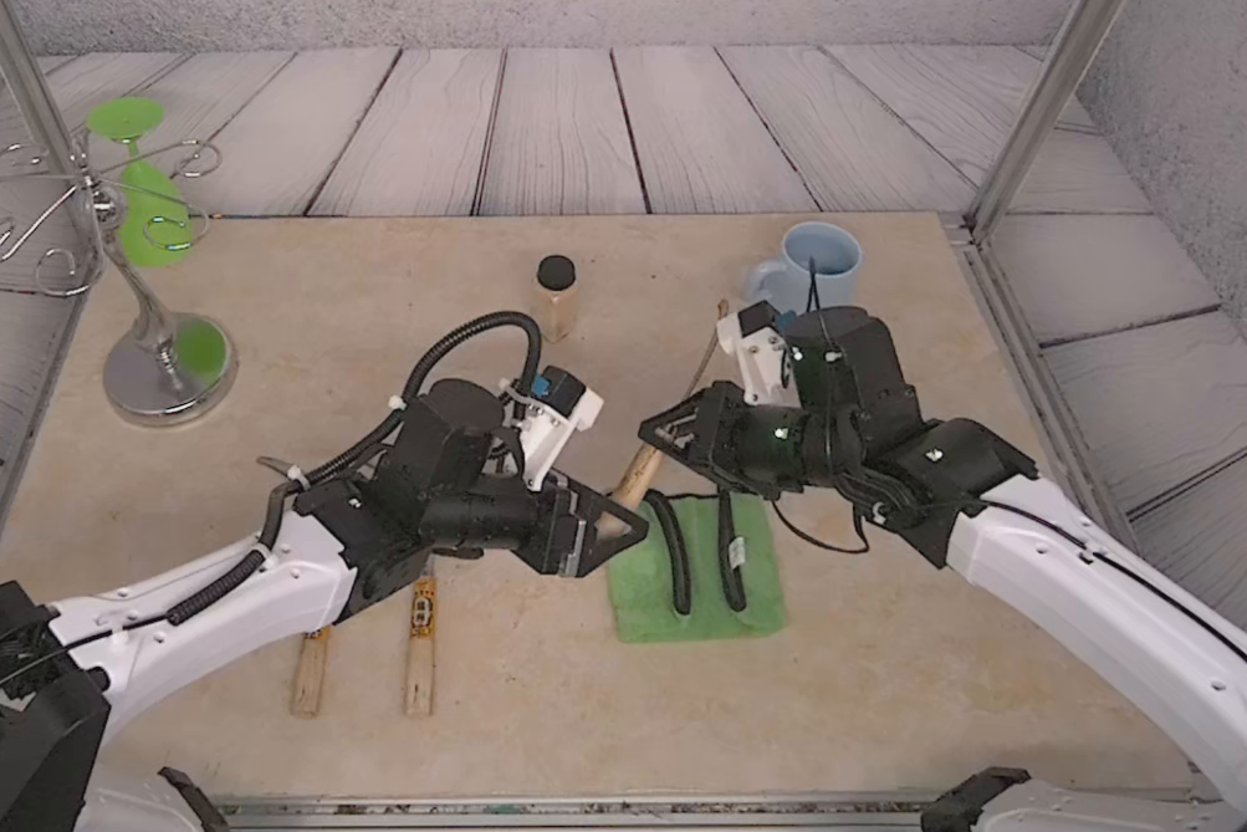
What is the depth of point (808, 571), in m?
0.927
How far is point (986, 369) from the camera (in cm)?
109.2
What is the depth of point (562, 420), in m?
0.718
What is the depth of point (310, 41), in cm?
107.6
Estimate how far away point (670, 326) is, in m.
1.139
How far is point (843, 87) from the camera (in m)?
1.127
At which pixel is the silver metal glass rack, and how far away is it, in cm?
(163, 367), 107.0 cm
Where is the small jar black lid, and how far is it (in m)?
(556, 271), 1.055 m
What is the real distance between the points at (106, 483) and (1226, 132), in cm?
114.9
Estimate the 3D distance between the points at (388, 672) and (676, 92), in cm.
72.2
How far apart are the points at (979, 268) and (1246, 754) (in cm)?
87.5
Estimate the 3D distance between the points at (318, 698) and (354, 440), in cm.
31.8
